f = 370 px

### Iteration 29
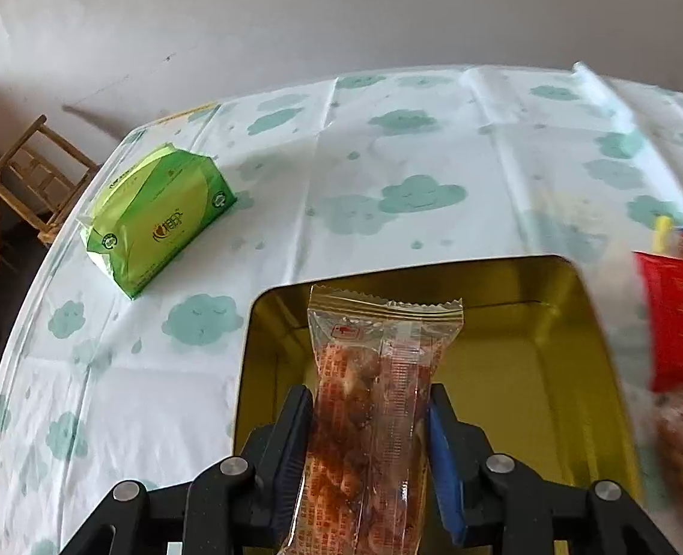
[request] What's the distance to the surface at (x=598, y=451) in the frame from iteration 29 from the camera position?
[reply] 0.135 metres.

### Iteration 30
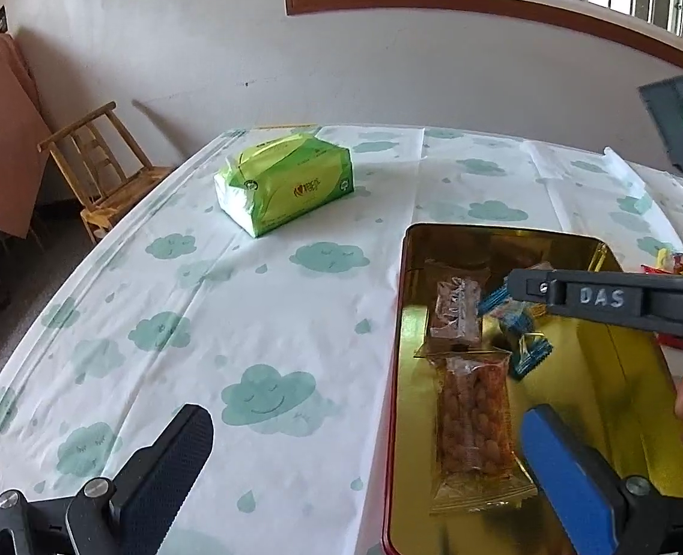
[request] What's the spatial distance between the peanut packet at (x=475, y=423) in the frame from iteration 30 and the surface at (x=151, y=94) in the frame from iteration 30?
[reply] 1.700 metres.

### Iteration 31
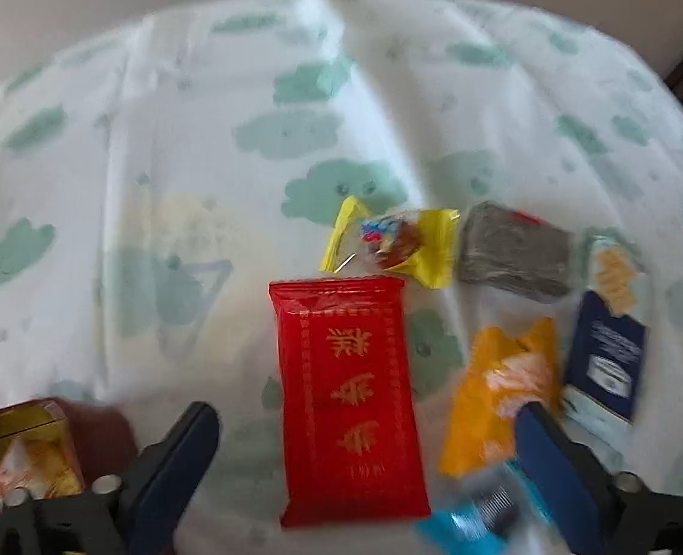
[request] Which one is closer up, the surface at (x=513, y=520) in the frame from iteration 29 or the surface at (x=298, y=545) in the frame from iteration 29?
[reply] The surface at (x=513, y=520) in the frame from iteration 29.
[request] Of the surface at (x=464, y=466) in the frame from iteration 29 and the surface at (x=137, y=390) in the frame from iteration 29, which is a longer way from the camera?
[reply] The surface at (x=137, y=390) in the frame from iteration 29.

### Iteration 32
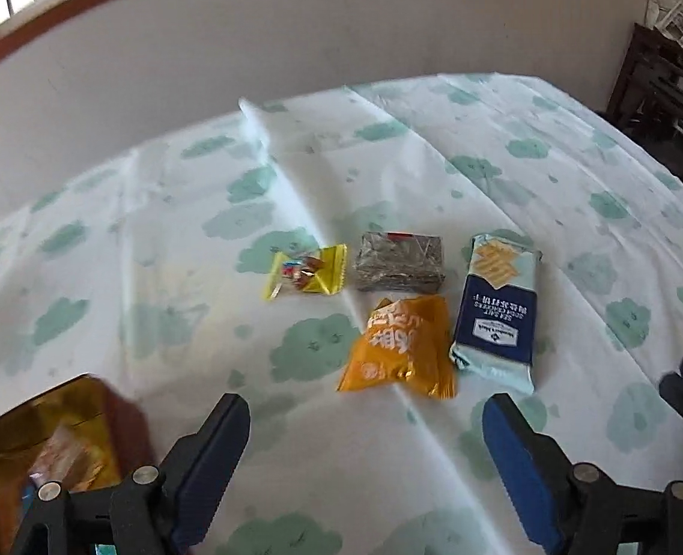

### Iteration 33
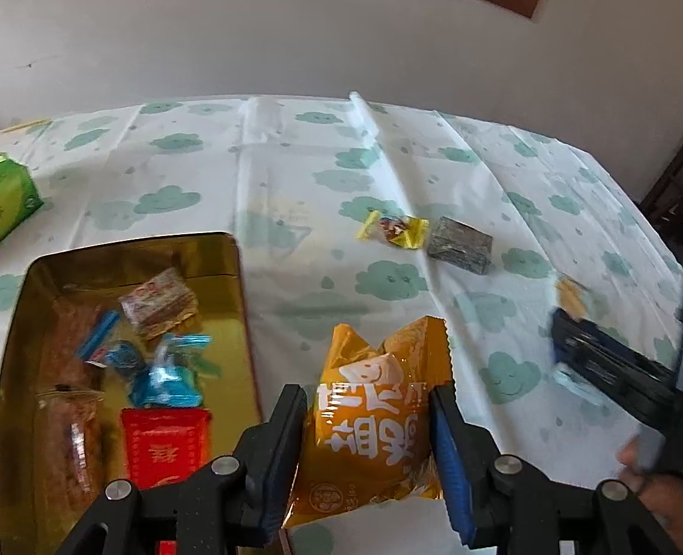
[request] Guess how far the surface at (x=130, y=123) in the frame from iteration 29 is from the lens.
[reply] 1.217 metres.
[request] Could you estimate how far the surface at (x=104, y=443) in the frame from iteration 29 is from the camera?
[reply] 0.216 metres.
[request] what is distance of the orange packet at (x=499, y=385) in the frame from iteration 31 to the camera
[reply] 0.131 metres.
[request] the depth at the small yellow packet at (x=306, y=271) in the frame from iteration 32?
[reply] 0.250 metres.
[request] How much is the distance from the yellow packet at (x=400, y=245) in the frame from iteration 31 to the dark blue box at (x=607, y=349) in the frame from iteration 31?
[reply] 0.126 metres.
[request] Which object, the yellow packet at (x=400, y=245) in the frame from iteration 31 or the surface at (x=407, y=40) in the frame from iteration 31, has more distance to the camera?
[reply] The surface at (x=407, y=40) in the frame from iteration 31.
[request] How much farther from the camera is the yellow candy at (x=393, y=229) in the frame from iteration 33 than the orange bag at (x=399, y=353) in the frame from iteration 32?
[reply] 0.136 metres.
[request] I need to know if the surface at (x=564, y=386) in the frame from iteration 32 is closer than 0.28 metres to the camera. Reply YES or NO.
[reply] YES.
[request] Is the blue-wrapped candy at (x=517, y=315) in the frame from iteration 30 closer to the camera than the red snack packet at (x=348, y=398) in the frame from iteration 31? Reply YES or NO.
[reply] NO.
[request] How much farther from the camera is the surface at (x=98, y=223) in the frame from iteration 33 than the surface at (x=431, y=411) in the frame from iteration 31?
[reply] 0.156 metres.
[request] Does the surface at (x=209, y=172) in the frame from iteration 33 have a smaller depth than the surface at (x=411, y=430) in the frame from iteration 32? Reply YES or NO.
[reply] NO.
